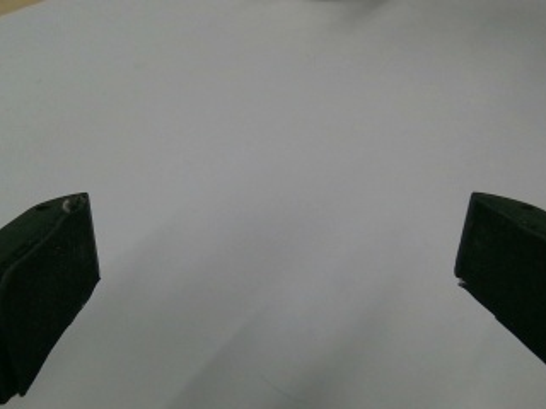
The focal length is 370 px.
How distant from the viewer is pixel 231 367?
0.13 meters

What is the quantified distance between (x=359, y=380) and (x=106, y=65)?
0.784ft

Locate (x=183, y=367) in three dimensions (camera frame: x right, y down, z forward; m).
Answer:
(-0.031, 0.057, 0.126)

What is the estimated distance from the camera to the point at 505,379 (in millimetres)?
133

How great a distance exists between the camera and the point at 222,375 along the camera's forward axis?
0.413 ft

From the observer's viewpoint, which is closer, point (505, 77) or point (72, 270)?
point (72, 270)

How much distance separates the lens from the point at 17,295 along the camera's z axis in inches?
2.36

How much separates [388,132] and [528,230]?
14.7 cm

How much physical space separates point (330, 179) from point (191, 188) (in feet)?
0.23

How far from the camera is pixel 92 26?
27.6cm

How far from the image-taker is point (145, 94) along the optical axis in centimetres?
22.4

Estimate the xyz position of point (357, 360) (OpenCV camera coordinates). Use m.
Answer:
(0.030, 0.055, 0.133)

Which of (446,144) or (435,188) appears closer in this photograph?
(435,188)

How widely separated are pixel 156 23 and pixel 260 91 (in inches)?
4.76

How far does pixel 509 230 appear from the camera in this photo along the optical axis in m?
0.08

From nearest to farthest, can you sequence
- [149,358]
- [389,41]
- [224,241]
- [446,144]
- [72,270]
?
[72,270], [149,358], [224,241], [446,144], [389,41]

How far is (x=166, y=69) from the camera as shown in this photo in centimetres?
24.3

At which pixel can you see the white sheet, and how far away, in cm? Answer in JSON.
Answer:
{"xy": [256, 109], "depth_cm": 22.1}
